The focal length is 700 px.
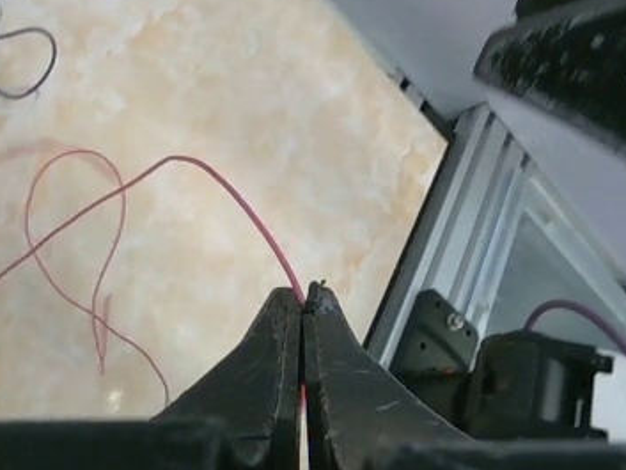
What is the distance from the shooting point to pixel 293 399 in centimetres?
8.9

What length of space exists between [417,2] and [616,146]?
48.6cm

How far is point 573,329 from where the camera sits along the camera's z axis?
0.689m

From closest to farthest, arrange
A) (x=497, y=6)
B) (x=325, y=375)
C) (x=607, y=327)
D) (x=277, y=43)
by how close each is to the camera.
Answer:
(x=325, y=375), (x=277, y=43), (x=497, y=6), (x=607, y=327)

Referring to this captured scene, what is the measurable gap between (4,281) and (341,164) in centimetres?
26.6

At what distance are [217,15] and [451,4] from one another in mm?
223

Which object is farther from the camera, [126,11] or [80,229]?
[126,11]

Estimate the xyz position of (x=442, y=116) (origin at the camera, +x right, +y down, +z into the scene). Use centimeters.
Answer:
(13.0, -12.0, 69.9)

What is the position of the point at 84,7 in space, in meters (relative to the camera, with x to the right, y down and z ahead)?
(-0.141, -0.140, 0.420)

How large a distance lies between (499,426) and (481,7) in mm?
359

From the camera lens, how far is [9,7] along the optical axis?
1.276 feet

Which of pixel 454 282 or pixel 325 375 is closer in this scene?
pixel 325 375

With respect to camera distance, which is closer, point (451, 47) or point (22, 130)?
point (22, 130)

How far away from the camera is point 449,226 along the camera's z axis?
1.972ft

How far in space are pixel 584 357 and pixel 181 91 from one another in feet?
0.983

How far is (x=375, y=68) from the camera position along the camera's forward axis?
1.922 ft

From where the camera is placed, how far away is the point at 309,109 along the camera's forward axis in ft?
1.725

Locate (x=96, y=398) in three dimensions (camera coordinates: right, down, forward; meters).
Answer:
(-0.118, 0.089, 0.378)

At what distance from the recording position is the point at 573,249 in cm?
71.9

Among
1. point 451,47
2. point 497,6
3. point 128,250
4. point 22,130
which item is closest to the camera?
point 22,130

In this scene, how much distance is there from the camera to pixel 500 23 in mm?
592

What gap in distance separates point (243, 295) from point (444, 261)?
0.674 feet

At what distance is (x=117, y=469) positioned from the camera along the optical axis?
0.033 m
